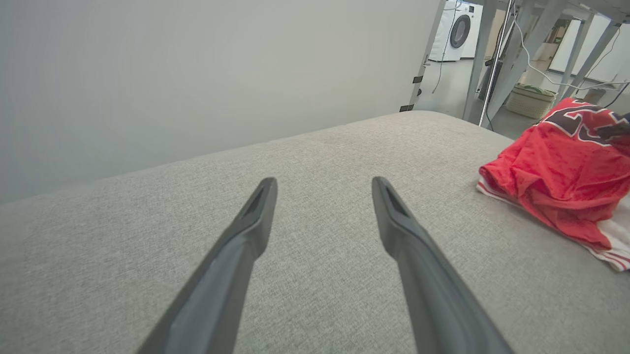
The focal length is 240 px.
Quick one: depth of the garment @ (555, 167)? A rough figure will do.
278 mm

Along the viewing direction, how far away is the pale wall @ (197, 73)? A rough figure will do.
436 mm

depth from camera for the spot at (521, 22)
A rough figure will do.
991 mm

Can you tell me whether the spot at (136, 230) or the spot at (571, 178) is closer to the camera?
the spot at (136, 230)

